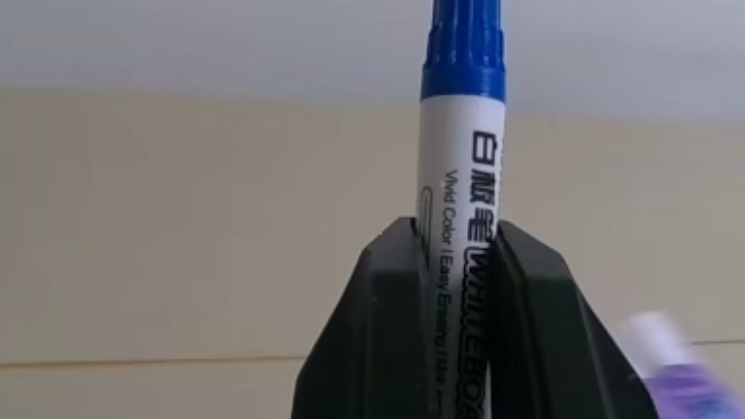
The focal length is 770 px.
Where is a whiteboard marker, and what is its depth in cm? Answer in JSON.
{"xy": [462, 76], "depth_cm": 12.4}
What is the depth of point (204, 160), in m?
0.75
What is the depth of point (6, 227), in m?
0.59
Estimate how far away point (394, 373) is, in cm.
8.8
